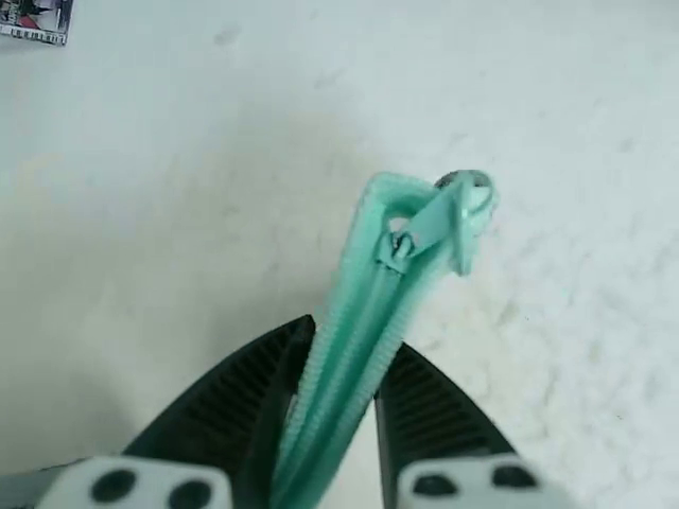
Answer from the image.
please estimate depth for the spot at pixel [430, 445] Answer: 3.5 inches
The spot at pixel [449, 471] — depth? Answer: 3.1 inches
What's the camera's distance to the spot at pixel [460, 463]? Answer: 3.2 inches
Which object lies further away from the lens, the spot at pixel [353, 372] or the spot at pixel [437, 451]? Answer: the spot at pixel [353, 372]
What depth would a depth sensor at the camera report for the spot at pixel [192, 427]? Answer: 3.6 inches
